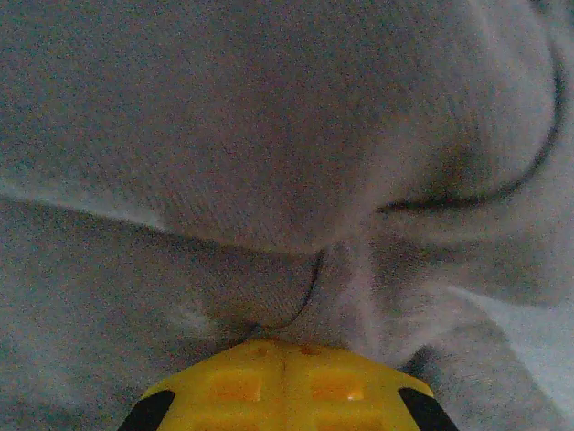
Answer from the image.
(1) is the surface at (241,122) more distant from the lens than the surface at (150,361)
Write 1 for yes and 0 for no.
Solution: 0
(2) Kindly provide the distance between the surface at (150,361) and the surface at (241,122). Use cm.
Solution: 6.1cm
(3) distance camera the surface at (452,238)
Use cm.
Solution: 7.5cm
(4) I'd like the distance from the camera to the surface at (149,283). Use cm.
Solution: 7.3cm
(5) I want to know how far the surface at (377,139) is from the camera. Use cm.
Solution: 6.2cm
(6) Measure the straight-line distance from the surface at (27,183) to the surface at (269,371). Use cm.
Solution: 5.5cm
